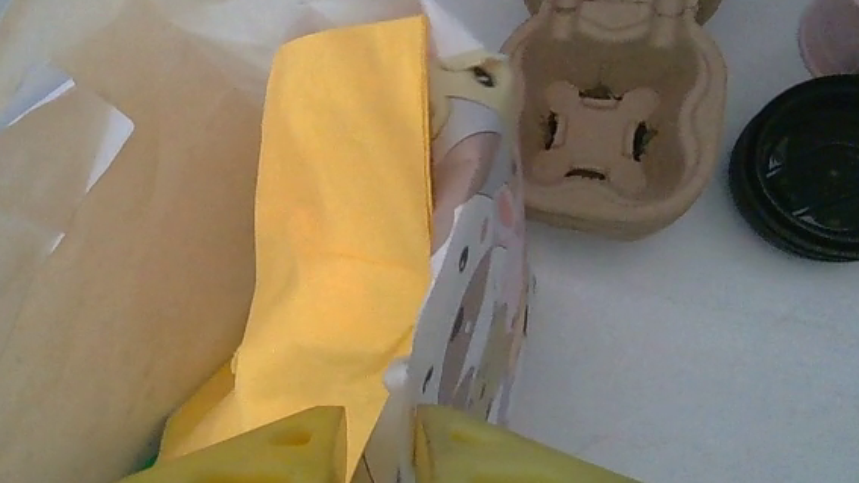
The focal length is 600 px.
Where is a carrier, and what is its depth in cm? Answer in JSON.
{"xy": [626, 41], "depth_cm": 28.6}
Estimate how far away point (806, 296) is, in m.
0.308
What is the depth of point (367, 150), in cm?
12.5
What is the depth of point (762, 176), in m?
0.292
